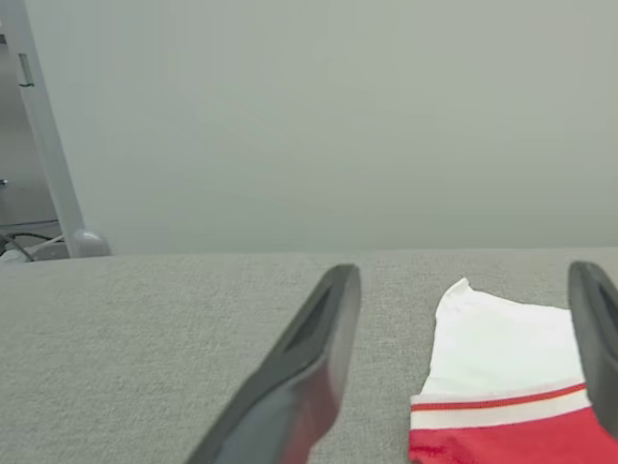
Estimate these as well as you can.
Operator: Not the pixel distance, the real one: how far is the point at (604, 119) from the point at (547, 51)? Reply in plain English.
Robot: They're about 102 mm apart.
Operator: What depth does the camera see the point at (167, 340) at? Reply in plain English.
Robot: 330 mm from the camera.
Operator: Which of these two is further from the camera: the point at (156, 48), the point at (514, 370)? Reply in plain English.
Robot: The farther one is the point at (156, 48).
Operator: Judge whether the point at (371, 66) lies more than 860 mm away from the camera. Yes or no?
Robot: no
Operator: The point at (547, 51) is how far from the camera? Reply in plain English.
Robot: Depth: 487 mm.
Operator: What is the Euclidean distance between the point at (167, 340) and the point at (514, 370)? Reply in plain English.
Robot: It's about 202 mm.
